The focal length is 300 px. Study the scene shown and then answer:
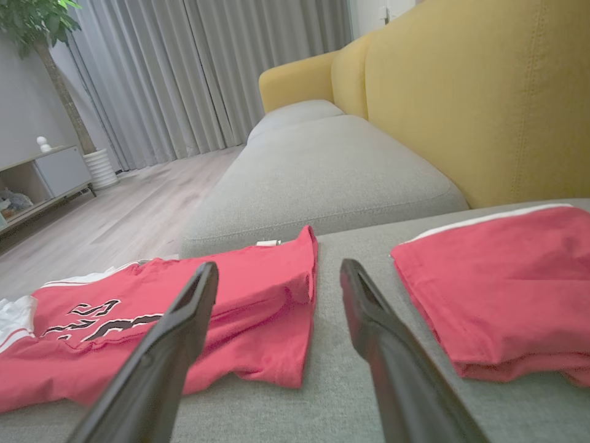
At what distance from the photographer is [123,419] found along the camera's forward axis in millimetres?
53

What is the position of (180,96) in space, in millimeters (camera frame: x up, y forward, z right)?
(1412, 3442, -1298)

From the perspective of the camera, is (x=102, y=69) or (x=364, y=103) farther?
(x=102, y=69)

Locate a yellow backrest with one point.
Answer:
[495, 91]

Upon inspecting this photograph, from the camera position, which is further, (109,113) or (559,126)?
(109,113)

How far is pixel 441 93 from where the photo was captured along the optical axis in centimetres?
65.5

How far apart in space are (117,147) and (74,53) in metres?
1.06

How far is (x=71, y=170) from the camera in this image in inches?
98.53

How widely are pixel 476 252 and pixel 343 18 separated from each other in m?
3.61

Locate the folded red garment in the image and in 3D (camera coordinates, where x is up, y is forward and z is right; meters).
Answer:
(532, 289), at (-0.040, 0.179, 0.138)

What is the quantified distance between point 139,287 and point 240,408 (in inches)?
8.82

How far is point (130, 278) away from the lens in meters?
0.37

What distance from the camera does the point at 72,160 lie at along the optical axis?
2.52m

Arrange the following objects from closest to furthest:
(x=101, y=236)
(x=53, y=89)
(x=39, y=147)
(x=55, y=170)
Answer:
(x=101, y=236)
(x=55, y=170)
(x=39, y=147)
(x=53, y=89)

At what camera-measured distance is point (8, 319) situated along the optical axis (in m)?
0.28

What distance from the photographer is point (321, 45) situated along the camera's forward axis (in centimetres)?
327.2

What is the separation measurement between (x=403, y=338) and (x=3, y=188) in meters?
3.13

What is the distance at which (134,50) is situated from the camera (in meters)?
3.25

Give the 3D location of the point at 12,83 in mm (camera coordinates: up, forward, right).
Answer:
(1204, 2473, -2448)
